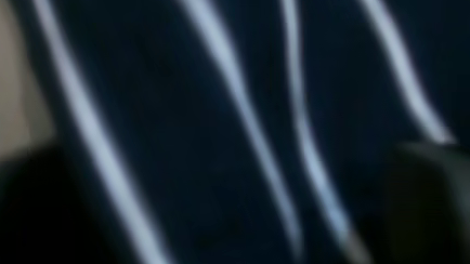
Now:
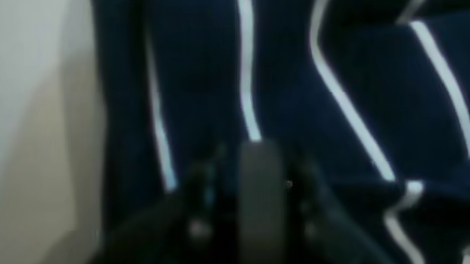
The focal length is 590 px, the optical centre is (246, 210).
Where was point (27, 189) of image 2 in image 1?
out of view
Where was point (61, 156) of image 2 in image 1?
out of view
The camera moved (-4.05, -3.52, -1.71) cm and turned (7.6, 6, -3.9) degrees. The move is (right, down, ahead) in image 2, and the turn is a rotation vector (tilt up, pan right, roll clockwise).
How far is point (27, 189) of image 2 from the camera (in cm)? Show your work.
Same point in image 1: out of view, so can't triangulate
Estimated depth ≈ 15.4 cm
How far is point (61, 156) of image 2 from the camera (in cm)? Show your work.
Same point in image 1: out of view, so can't triangulate
Estimated depth ≈ 15.4 cm
